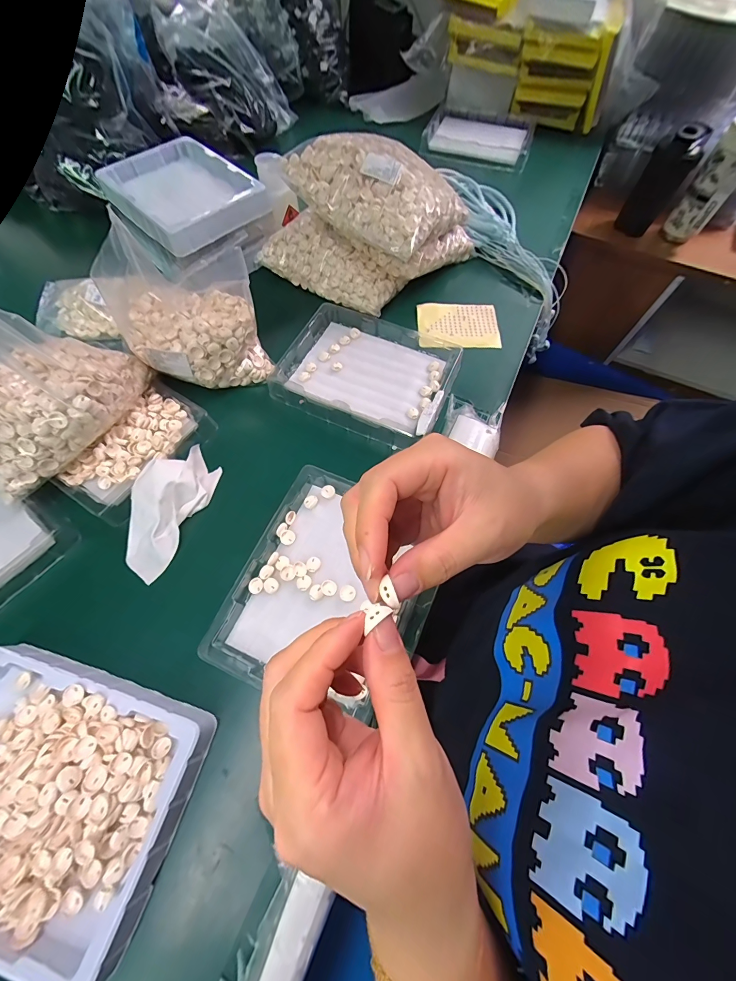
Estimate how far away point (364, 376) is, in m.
0.468
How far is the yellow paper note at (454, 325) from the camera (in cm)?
54.0
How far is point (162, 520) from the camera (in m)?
0.370
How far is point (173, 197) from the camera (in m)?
0.544
